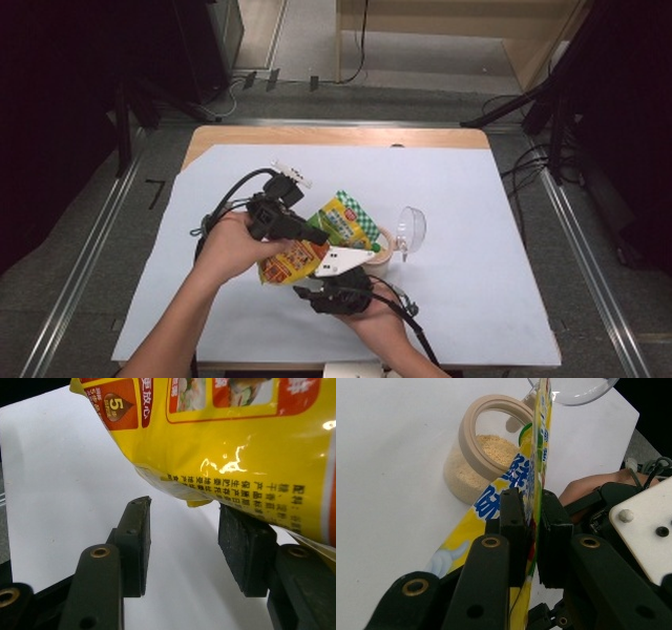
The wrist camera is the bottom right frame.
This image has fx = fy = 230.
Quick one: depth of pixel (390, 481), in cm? 23.2 centimeters
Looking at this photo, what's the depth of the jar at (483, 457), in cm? 17.7 centimeters
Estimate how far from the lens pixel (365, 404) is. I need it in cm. 24.2 centimeters
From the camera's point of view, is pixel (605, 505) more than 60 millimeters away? yes
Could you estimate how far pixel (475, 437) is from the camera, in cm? 17.8 centimeters
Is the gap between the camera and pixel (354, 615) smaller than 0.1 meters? no
